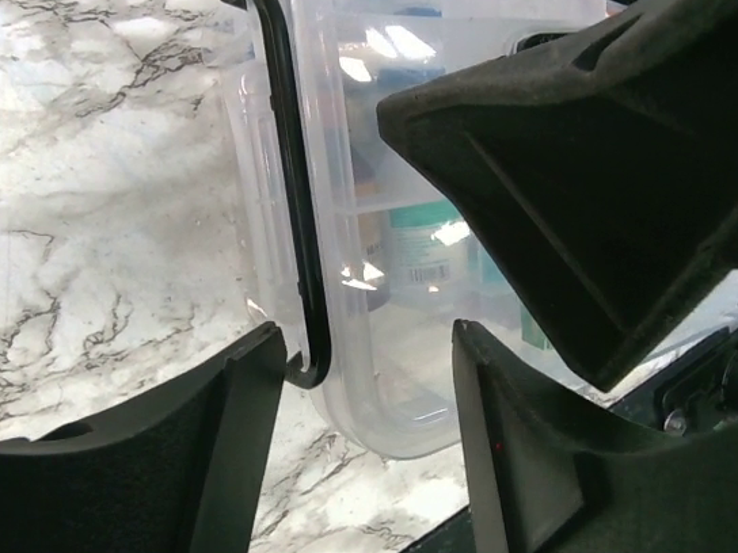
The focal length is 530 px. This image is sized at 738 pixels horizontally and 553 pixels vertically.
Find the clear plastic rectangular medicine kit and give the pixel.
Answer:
[361,124]

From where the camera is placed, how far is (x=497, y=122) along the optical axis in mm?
89

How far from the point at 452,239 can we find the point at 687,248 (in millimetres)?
218

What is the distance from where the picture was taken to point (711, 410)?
455 millimetres

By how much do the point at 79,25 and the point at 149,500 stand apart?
213 millimetres

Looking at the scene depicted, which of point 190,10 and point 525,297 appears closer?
point 525,297

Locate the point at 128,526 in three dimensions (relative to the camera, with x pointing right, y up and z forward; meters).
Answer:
(-0.029, -0.030, 0.065)

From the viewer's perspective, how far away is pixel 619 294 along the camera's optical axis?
0.081m

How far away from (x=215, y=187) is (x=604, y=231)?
0.201 m

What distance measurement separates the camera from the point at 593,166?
0.077m

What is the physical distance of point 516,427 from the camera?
3.18 inches

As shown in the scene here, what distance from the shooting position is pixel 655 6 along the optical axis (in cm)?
5.1

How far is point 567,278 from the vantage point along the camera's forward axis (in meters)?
0.098

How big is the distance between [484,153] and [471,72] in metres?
0.015

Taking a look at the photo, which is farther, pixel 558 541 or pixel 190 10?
pixel 190 10

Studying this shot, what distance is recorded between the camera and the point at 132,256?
0.238 meters

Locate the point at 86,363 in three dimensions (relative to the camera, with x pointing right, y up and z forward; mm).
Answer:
(-124, -38, 238)

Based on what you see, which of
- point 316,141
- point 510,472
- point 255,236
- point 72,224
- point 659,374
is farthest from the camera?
point 659,374
